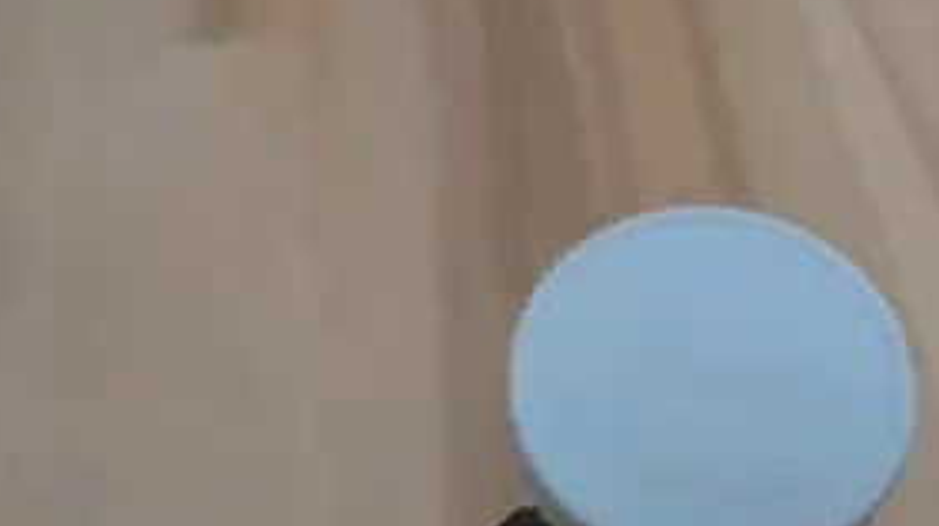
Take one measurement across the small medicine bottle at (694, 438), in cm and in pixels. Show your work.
Actual size: about 2.5 cm
Endpoints: (533, 485), (914, 375)
Size in the image = sqrt((914 - 533)^2 + (485 - 375)^2) = 397 px
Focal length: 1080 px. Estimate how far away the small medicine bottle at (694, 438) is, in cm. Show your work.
Depth = focal length * actual size / size in the image = 1080 * 2.5 / 397 = 6.8 cm
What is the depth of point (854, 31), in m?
0.20
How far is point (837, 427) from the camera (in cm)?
6.7
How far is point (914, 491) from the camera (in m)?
0.15
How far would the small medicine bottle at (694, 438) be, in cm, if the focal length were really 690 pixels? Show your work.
Depth = focal length * actual size / size in the image = 690 * 2.5 / 397 = 4.3 cm
